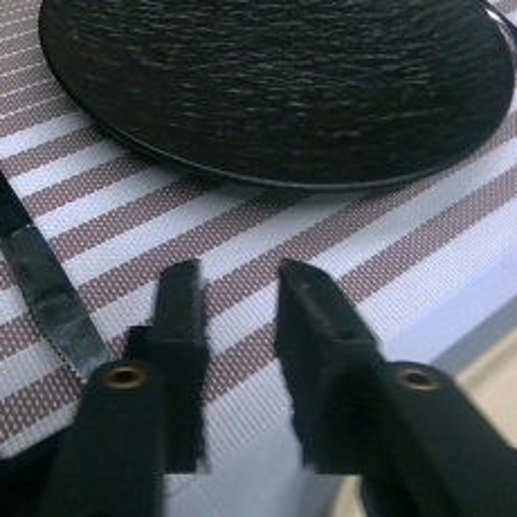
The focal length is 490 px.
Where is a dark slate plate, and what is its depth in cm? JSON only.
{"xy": [304, 95], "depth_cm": 21.2}
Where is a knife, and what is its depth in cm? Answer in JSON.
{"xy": [52, 302], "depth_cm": 15.7}
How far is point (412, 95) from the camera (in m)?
0.21
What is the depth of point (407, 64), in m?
0.23
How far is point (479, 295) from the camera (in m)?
0.17
